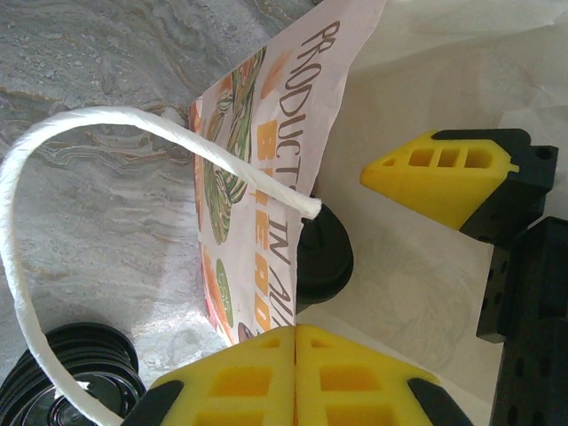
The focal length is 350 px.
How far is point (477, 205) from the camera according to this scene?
0.159 m

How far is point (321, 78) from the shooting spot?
0.102 meters

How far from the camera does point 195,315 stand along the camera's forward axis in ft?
1.139

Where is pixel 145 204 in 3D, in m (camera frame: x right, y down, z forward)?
(-0.129, -0.008, 0.316)

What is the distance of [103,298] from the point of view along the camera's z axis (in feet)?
1.003

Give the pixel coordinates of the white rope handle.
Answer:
[37, 135]

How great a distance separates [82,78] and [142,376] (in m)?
0.271

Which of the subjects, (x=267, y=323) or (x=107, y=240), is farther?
(x=107, y=240)

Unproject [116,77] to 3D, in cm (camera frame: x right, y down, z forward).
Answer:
(-14.7, -11.6, 29.6)

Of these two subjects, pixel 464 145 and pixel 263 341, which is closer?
pixel 263 341

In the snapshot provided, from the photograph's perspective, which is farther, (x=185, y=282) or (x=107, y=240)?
(x=185, y=282)

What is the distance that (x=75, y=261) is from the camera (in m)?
0.293

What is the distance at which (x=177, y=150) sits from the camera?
325mm

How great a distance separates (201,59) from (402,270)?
0.856 feet

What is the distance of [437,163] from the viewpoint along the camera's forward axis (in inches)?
6.06

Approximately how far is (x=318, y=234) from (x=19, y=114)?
0.817ft

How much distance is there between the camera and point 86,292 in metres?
0.299

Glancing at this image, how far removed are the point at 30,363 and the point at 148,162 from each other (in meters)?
0.176
